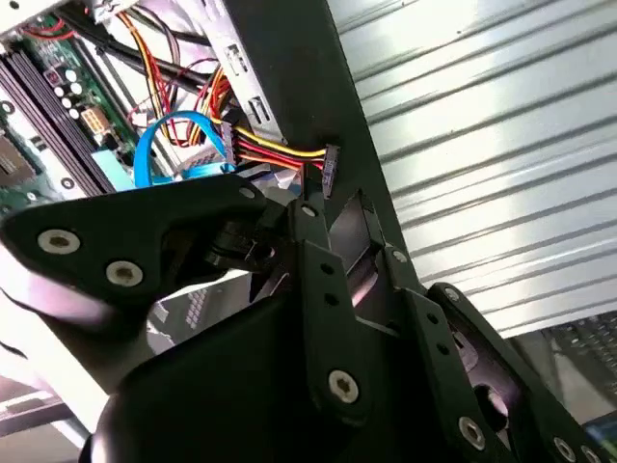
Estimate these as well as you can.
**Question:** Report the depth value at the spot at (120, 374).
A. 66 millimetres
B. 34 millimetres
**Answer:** A. 66 millimetres

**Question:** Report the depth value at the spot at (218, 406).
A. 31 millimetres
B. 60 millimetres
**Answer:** B. 60 millimetres

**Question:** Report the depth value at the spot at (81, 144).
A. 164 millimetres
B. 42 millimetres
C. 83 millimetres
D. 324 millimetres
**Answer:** D. 324 millimetres

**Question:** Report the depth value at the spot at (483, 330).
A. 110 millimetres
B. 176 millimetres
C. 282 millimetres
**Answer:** A. 110 millimetres

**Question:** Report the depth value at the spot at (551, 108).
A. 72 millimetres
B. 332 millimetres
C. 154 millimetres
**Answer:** B. 332 millimetres

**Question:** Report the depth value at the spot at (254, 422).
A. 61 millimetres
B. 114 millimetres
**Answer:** A. 61 millimetres

